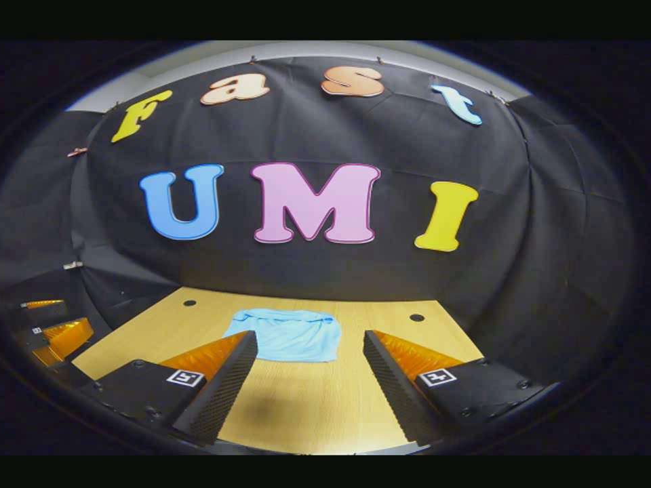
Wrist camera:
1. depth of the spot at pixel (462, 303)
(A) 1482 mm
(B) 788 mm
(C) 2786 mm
(B) 788 mm
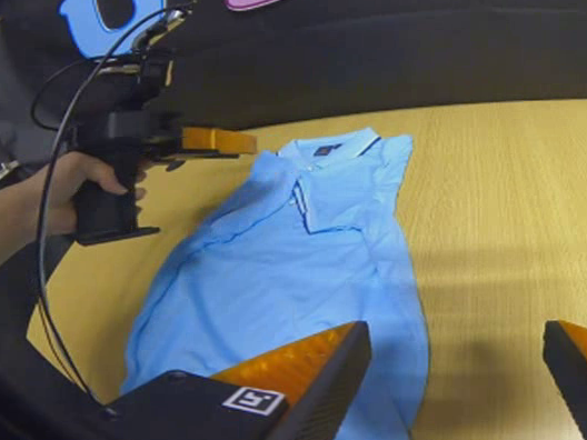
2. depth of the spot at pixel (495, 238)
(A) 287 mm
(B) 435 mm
(A) 287 mm
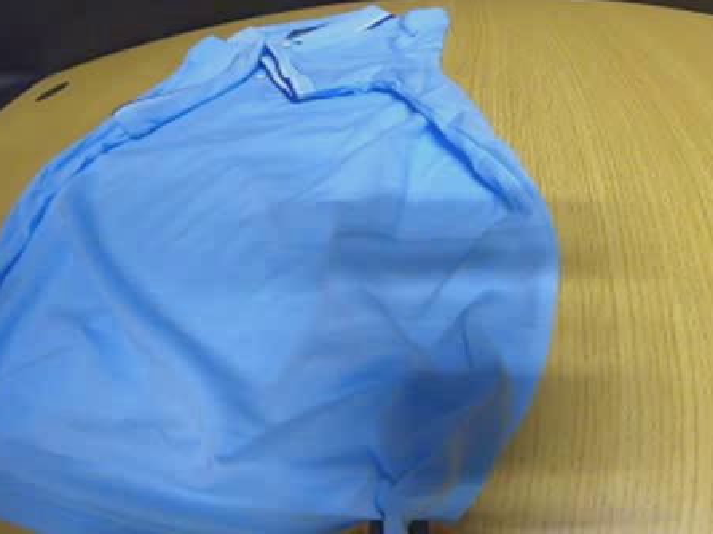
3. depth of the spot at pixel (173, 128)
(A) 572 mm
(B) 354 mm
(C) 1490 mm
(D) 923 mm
(B) 354 mm
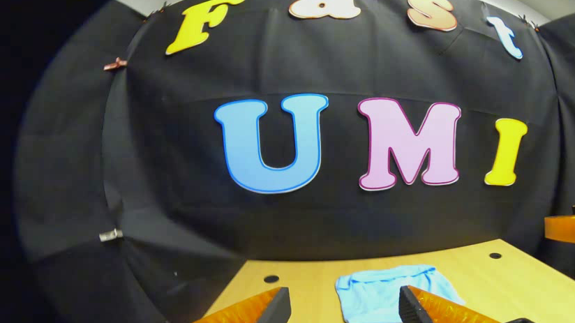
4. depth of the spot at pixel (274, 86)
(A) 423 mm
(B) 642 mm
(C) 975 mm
(B) 642 mm
